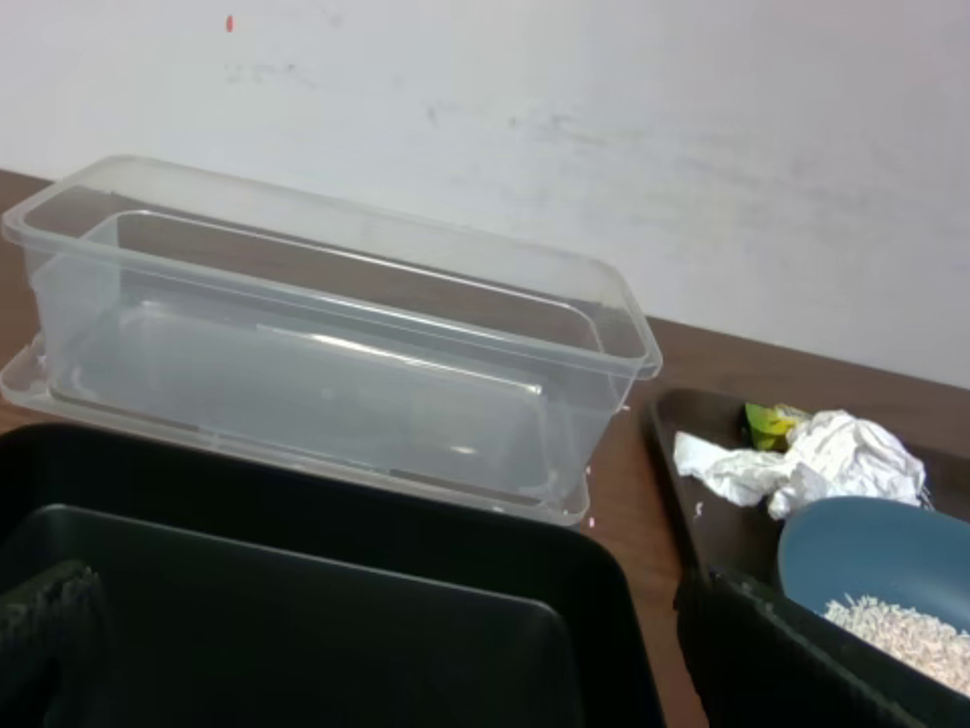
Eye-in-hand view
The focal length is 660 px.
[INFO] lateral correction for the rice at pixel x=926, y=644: 0.266 m right
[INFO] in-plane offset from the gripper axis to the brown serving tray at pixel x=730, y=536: 0.192 m right, then 0.177 m down
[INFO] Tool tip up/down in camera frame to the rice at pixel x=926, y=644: down
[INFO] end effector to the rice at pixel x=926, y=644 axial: 0.159 m
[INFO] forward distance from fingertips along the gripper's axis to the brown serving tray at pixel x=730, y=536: 0.220 m
